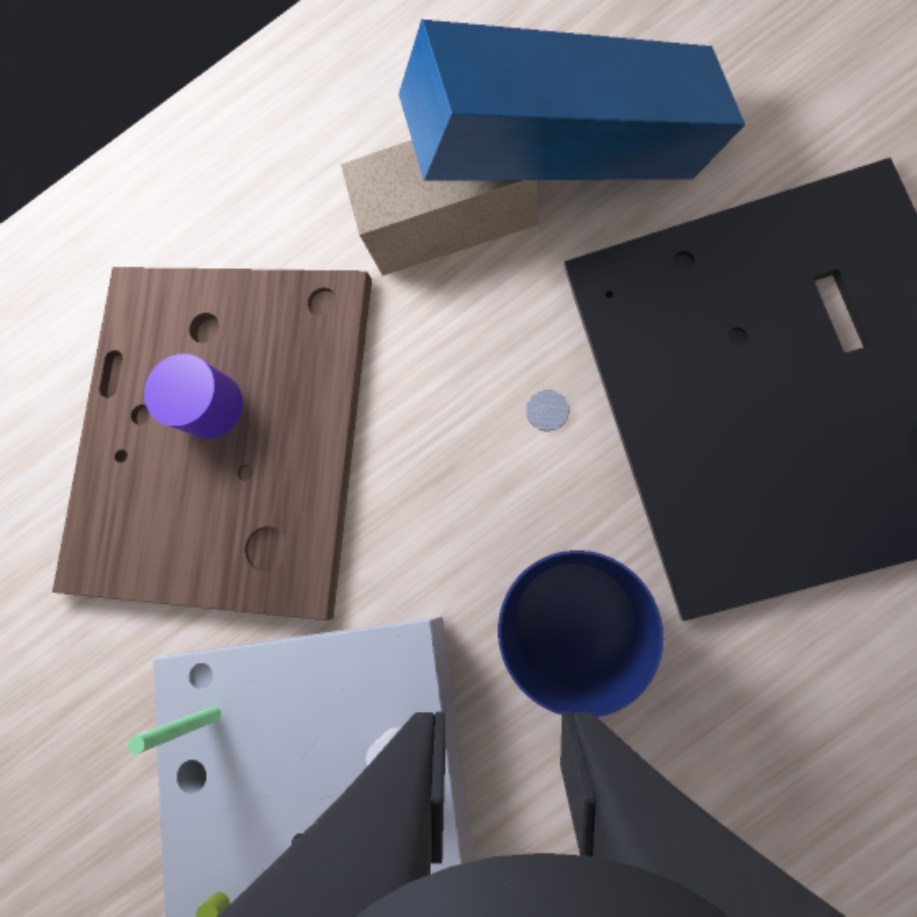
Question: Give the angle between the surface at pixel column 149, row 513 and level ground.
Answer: approx. 0 deg

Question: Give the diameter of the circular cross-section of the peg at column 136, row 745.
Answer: approx. 0.7 cm

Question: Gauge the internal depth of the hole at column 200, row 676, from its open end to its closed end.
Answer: approx. 0.5 cm

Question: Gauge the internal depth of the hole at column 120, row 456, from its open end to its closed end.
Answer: approx. 0.7 cm

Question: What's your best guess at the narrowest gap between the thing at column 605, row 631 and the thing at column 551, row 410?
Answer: approx. 7.3 cm

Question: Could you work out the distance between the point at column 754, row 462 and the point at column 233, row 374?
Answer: approx. 29.7 cm

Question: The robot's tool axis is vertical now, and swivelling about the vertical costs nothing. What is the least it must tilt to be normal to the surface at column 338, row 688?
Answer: approx. 0 deg

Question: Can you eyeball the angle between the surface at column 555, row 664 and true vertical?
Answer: approx. 90 deg

